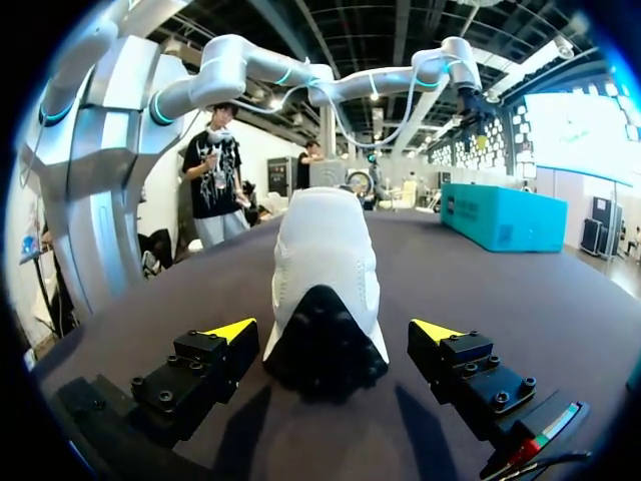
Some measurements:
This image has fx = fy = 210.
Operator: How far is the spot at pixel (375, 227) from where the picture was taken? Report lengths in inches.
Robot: 23.6 inches
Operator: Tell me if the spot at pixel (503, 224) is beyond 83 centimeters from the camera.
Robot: No
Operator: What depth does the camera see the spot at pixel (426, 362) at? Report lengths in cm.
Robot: 8.6 centimeters
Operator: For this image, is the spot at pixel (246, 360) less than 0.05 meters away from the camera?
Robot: No
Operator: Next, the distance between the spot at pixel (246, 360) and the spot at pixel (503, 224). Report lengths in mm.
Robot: 485 millimeters
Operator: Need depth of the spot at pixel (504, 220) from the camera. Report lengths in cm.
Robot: 33.8 centimeters
